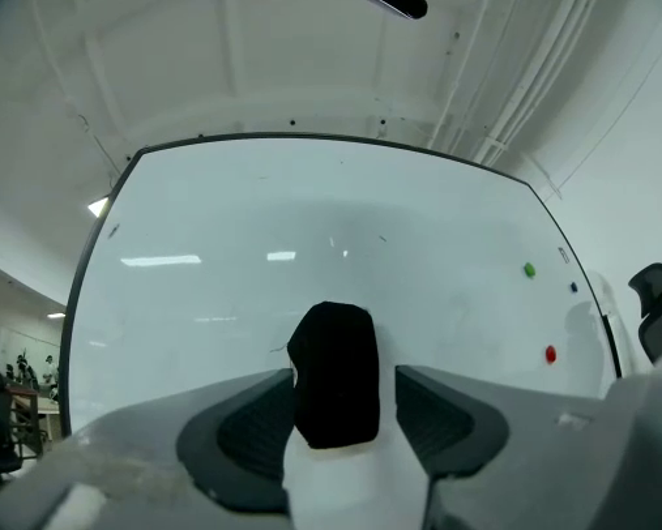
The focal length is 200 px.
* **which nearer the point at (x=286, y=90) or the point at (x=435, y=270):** The point at (x=435, y=270)
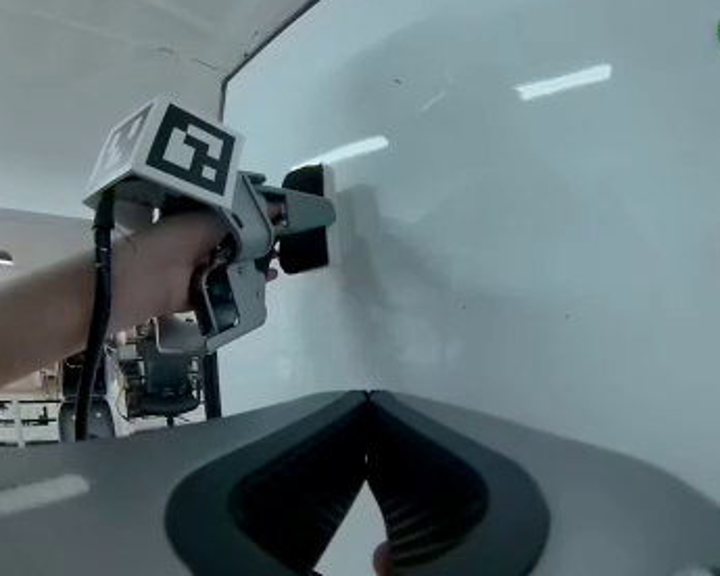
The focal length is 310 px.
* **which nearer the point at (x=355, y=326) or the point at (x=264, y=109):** The point at (x=355, y=326)
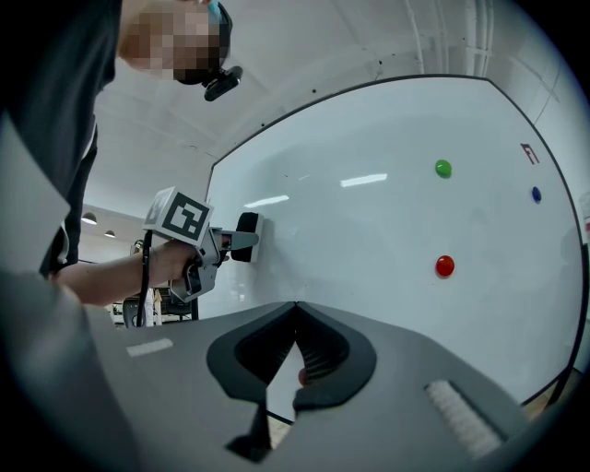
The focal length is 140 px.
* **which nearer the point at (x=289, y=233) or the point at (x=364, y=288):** The point at (x=364, y=288)
